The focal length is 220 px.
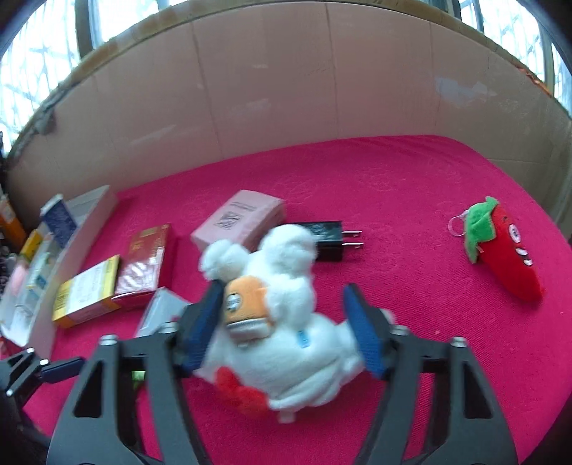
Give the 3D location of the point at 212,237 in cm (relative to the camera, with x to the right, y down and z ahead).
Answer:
(-5.7, 0.2, 17.2)

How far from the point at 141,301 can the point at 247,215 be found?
0.120m

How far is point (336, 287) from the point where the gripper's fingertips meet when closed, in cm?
4.6

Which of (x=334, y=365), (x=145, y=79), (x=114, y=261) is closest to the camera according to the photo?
(x=334, y=365)

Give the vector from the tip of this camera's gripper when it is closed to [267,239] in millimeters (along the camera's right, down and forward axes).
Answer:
(-10, -34, -11)

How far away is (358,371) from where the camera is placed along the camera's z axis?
0.090 meters

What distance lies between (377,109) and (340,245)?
28.0 cm

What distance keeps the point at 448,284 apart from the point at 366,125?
0.949 ft

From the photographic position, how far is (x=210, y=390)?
0.364 feet

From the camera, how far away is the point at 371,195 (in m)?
0.222

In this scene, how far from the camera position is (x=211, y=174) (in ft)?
1.041

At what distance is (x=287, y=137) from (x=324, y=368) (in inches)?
12.91

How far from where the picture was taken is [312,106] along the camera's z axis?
0.974 ft

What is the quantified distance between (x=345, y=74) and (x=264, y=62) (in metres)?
0.122

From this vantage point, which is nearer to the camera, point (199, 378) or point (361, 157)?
point (199, 378)

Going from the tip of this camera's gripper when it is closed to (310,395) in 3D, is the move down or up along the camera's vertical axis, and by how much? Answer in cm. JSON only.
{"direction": "down", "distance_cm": 3.5}

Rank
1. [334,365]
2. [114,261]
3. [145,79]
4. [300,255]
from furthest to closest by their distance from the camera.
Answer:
[145,79], [114,261], [300,255], [334,365]

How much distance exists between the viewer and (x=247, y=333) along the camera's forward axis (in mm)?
90

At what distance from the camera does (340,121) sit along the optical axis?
0.315 m

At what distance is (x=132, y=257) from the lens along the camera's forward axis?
179 mm

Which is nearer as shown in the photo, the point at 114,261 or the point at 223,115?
the point at 114,261

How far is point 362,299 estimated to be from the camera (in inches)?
3.79

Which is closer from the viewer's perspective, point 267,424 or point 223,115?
point 267,424

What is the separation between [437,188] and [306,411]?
0.861 ft

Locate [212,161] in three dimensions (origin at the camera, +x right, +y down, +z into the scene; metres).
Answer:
(-0.120, -0.124, 0.346)

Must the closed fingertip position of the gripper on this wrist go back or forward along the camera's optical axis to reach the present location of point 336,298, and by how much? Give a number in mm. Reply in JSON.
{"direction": "forward", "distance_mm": 19}

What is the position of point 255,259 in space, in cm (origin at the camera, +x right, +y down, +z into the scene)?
(-1.4, 1.3, 11.5)
